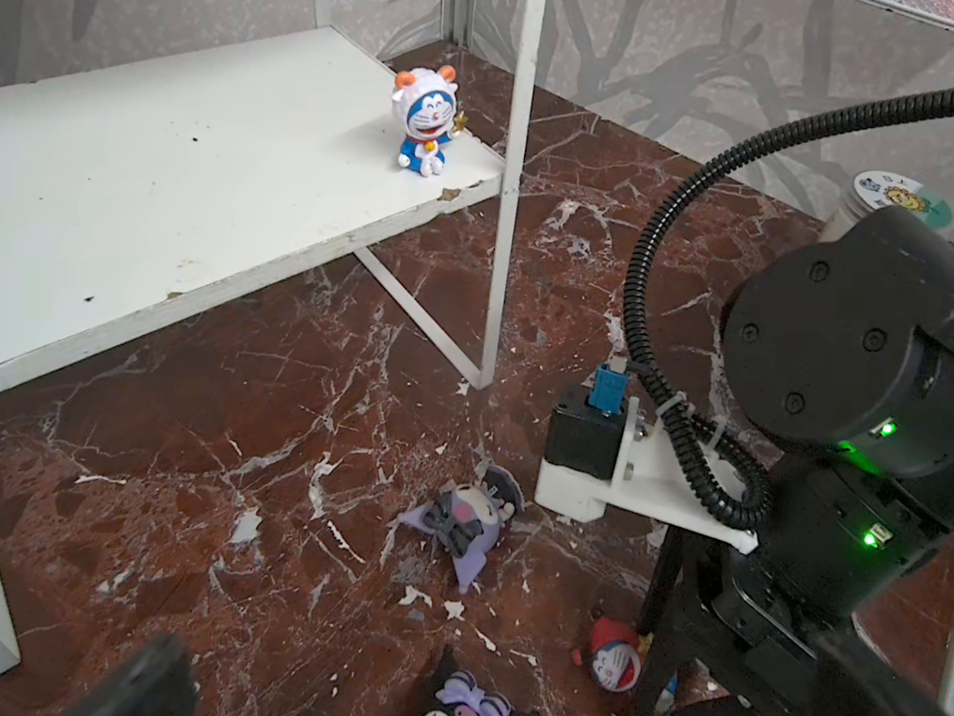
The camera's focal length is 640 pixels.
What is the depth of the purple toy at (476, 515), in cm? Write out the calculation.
Physical size ~ 5.3 cm
Endpoints: (443, 545), (515, 482)
Size in the image = sqrt((515 - 443)**2 + (545 - 482)**2) = 96 px
Depth = focal length * physical size / size in the image = 640 * 5.3 / 96 = 35.3 cm
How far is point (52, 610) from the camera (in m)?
0.317
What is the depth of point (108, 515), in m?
0.353
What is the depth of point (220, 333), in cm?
45.3
